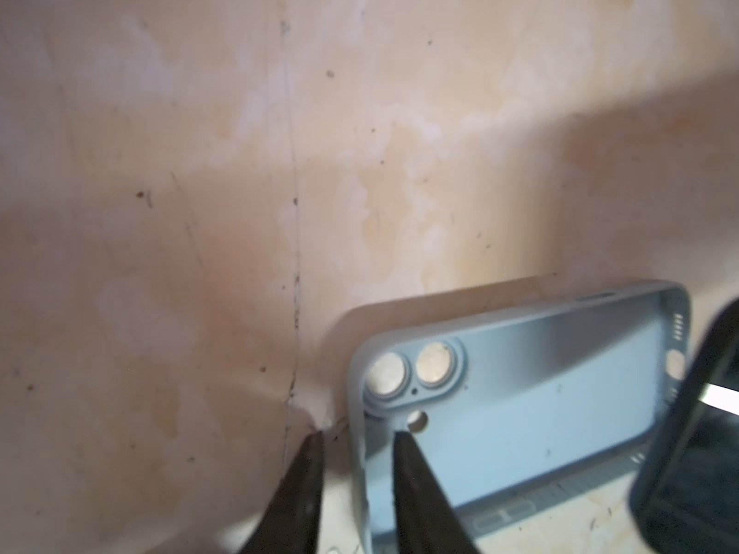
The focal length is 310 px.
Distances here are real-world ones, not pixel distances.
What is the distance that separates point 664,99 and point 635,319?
0.277 ft

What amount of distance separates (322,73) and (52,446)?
0.115m

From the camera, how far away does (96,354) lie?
3.00 inches

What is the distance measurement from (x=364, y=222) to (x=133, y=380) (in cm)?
7.4

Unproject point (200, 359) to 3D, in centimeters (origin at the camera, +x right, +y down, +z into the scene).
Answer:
(-4.7, 2.1, 8.4)

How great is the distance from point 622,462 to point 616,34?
6.46 inches

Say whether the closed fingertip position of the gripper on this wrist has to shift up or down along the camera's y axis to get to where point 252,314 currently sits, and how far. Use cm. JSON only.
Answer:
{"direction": "up", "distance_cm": 4.0}

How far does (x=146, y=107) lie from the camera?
74 millimetres

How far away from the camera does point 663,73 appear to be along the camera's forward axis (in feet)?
0.418

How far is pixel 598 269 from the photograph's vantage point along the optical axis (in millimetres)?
128

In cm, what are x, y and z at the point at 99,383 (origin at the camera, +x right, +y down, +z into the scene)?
(-6.9, 2.5, 7.7)

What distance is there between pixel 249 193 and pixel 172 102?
0.087ft

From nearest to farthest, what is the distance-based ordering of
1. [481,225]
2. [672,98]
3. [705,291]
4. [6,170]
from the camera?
[6,170] < [481,225] < [672,98] < [705,291]

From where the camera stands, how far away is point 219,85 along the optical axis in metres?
0.078

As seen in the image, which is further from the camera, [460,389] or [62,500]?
[460,389]

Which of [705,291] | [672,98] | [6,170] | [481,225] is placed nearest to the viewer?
[6,170]

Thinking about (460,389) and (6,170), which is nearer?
(6,170)

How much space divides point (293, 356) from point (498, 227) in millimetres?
79

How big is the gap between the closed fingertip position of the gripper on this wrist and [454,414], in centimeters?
4.0

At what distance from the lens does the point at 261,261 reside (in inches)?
3.41

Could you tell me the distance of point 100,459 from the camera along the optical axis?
0.259 ft

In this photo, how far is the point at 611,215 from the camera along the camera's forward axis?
12.7 centimetres

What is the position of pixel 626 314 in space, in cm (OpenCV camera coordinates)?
(10.8, 1.5, 13.6)

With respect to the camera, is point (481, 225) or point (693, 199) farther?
point (693, 199)

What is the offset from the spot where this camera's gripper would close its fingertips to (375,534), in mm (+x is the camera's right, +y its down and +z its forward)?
(6, 33, 14)

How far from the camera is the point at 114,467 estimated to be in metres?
0.080

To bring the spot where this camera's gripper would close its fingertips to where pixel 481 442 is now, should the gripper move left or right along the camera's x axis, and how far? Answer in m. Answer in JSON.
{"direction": "right", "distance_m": 0.046}
